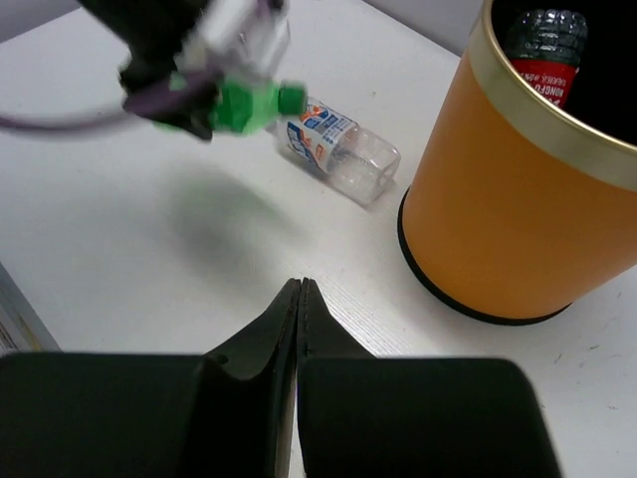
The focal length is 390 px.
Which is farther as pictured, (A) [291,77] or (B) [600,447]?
(A) [291,77]

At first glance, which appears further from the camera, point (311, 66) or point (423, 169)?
point (311, 66)

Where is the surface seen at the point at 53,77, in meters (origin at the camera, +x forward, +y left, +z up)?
(0.600, 0.414, 0.261)

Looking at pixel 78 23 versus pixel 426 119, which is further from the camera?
pixel 78 23

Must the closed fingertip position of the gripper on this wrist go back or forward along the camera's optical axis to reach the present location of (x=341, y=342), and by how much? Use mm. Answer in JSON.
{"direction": "back", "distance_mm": 62}

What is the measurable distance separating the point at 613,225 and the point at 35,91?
742mm

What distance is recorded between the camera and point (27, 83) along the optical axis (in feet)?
1.95

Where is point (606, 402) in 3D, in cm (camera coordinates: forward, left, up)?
(39.3, -29.4, -16.1)

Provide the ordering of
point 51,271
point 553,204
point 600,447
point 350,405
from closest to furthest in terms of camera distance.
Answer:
point 350,405 < point 553,204 < point 600,447 < point 51,271

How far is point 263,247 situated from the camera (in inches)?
18.43

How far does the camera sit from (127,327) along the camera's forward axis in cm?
42.1

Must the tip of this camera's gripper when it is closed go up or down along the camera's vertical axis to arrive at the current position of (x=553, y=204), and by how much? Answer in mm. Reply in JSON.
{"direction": "up", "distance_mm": 44}

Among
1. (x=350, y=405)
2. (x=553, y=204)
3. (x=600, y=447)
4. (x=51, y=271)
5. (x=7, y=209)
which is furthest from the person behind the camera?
(x=7, y=209)

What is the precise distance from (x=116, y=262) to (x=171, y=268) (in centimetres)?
6.6

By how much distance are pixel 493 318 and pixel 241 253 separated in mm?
293

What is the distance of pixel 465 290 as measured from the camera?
1.323 feet

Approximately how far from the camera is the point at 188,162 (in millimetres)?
526

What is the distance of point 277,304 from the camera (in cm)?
11.5

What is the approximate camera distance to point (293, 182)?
1.684ft

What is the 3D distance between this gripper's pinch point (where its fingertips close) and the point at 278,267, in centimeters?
31.0

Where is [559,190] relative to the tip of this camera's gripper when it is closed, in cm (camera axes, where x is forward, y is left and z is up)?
(10.0, -16.2, 5.2)

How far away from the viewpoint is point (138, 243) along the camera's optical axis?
18.43 inches

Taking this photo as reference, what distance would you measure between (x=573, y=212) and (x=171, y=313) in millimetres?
386

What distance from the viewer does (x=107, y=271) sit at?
45.0cm

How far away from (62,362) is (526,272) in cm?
36.0

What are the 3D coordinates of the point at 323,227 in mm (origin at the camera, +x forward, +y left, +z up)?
(483, -6, 22)

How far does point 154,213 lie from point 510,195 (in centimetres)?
40.2
